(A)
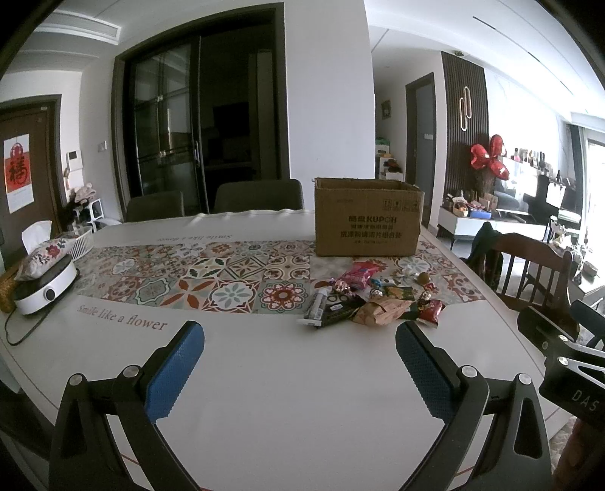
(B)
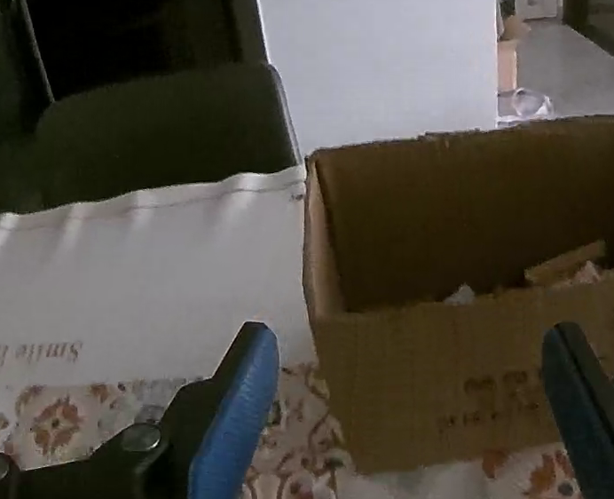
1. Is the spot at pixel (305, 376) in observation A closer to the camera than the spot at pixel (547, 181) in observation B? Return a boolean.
true
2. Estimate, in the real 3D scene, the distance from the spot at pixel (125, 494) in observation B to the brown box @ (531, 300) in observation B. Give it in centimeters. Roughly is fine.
19
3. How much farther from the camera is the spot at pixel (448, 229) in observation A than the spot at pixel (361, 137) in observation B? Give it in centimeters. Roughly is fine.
68
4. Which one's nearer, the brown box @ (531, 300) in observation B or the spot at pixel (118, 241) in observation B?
brown box @ (531, 300) in observation B
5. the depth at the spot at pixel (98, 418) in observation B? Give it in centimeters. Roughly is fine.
40
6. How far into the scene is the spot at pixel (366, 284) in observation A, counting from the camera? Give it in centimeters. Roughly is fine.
40
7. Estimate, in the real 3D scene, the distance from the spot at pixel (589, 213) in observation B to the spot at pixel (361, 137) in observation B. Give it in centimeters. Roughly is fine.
114
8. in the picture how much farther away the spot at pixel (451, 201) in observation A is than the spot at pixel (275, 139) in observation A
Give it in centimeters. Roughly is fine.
57
